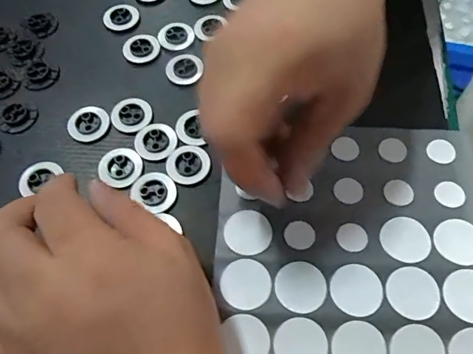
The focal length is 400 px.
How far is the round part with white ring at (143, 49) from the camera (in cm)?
30.5
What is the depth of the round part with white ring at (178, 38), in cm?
30.9
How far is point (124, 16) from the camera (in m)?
0.317
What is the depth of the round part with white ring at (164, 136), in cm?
26.5
